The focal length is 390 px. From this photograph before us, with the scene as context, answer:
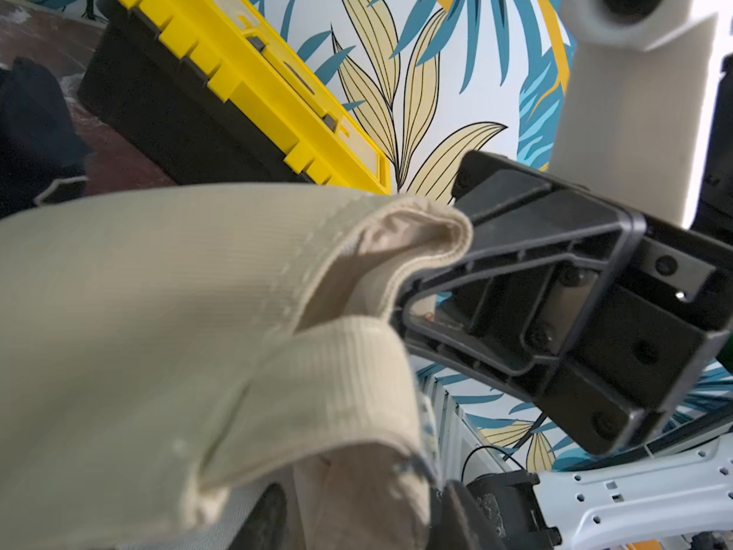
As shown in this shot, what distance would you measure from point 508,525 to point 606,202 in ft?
1.088

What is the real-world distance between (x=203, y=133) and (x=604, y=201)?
16.91 inches

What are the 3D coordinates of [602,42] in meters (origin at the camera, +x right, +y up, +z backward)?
(0.067, 0.062, -0.112)

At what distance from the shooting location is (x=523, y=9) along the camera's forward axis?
52.0cm

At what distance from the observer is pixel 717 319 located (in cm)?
11.0

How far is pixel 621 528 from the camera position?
0.346 metres

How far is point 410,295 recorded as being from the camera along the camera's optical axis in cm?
10.1

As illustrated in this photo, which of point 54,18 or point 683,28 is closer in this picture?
point 683,28

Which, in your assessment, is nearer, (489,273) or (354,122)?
(489,273)

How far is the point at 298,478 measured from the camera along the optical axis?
0.341ft

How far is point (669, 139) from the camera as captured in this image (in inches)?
4.57

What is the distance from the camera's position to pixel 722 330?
0.360 ft

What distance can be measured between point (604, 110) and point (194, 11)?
15.76 inches

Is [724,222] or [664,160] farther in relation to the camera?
[724,222]

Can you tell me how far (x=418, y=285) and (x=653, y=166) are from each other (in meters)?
0.086

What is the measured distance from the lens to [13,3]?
44.4cm

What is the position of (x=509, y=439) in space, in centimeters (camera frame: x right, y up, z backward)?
(26.3, -28.5, -72.2)

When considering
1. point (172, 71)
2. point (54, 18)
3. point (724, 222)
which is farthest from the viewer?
point (54, 18)

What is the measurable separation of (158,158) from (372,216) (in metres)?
0.473

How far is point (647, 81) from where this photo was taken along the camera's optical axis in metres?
0.114

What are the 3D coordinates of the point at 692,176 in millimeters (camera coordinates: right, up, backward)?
(96, 27, -116)

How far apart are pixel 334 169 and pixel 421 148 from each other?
0.201 meters

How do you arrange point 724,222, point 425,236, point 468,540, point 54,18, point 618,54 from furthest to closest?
point 54,18
point 724,222
point 618,54
point 425,236
point 468,540
